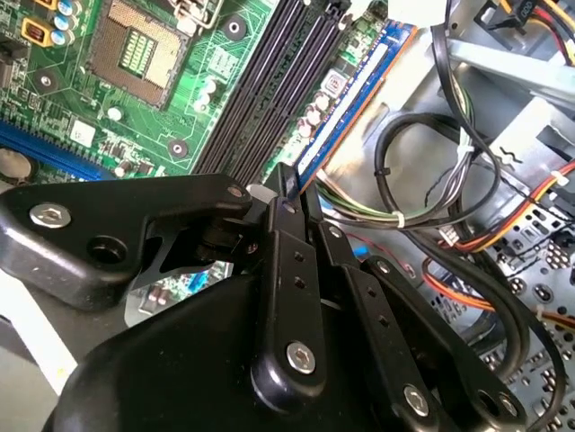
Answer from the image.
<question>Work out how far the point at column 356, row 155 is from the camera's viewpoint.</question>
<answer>The point at column 356, row 155 sits about 9.0 in away.</answer>
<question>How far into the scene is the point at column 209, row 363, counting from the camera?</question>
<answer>Close to 2.4 in.</answer>
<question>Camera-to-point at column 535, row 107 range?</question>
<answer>The point at column 535, row 107 sits about 6.3 in away.</answer>
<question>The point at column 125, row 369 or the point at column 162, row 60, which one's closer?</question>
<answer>That would be the point at column 125, row 369.</answer>
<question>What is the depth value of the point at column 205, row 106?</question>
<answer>7.8 in.</answer>
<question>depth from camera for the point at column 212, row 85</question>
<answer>Estimated at 7.5 in.</answer>
